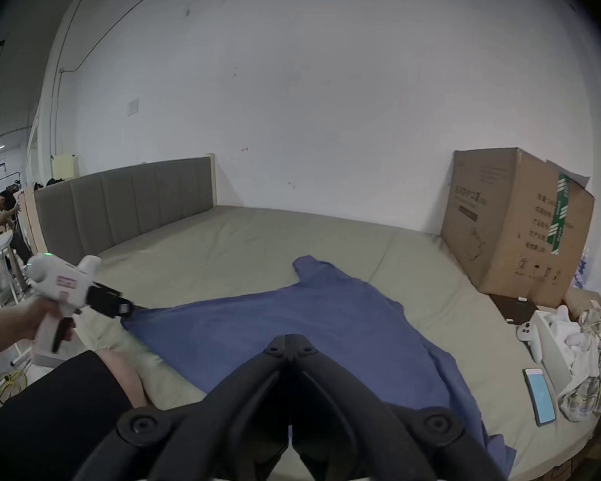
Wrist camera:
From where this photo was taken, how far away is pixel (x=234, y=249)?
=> 76 centimeters
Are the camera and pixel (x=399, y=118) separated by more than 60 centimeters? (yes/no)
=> yes
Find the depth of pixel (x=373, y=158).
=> 109 centimeters
